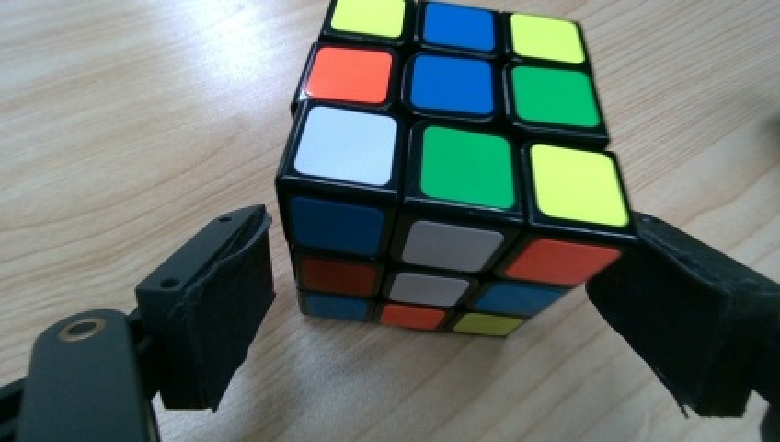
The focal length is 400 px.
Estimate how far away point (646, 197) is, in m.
0.135
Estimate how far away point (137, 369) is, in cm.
5.1
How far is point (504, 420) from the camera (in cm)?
9.8
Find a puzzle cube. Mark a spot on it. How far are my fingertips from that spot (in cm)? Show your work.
Where the fingertips would meet: at (423, 247), depth ~ 11.4 cm
Puzzle cube: at (451, 174), depth ~ 5.6 cm
Ahead = object depth - fingertip depth = 5.6 - 11.4 = -5.8 cm
Right of the fingertips ~ -0.1 cm
Down from the fingertips ~ -1.4 cm
Straight-line distance = sqrt(ahead**2 + right**2 + down**2) = sqrt((-5.8)**2 + (-0.1)**2 + (-1.4)**2) = 6.0 cm
